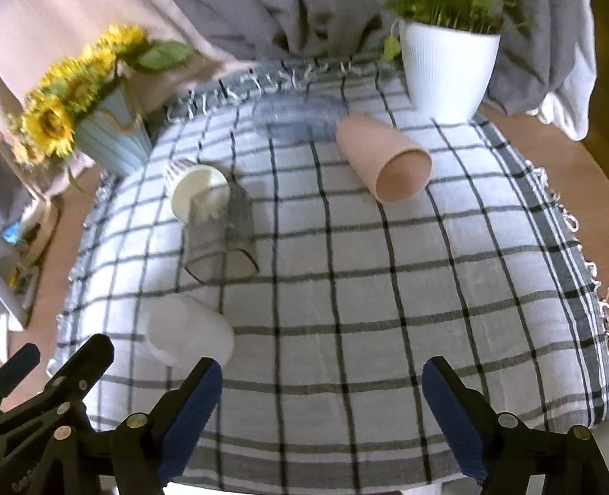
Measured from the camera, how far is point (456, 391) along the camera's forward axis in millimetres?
75

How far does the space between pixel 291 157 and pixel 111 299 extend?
0.985ft

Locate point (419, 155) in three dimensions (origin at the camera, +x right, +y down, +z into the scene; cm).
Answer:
(11.4, -9.6, 26.8)

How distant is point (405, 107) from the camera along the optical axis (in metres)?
0.392

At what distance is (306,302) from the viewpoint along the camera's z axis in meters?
0.262

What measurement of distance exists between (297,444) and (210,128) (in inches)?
19.02

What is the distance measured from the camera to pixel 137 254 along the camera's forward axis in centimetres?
34.4

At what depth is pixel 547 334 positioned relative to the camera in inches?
7.47

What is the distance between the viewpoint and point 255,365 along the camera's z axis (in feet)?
0.786

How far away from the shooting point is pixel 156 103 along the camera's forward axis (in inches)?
18.85

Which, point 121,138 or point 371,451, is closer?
point 371,451

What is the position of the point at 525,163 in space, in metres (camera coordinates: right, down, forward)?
(0.279, -0.119, 0.285)

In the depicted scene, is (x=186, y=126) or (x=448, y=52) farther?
(x=186, y=126)

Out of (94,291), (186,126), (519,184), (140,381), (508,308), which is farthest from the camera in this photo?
(186,126)

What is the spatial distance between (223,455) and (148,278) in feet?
0.723

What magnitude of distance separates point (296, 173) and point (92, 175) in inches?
20.77

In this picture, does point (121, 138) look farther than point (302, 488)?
Yes

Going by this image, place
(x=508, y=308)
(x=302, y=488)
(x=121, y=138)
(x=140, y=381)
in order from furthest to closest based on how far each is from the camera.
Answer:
(x=121, y=138) → (x=140, y=381) → (x=508, y=308) → (x=302, y=488)

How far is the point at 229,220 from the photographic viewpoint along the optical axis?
0.264 meters

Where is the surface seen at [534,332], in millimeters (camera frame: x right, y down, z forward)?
(209, 71, 195)

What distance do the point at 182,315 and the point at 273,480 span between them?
0.512ft

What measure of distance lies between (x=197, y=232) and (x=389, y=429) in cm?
24.1

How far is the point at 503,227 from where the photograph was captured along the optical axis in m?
0.257
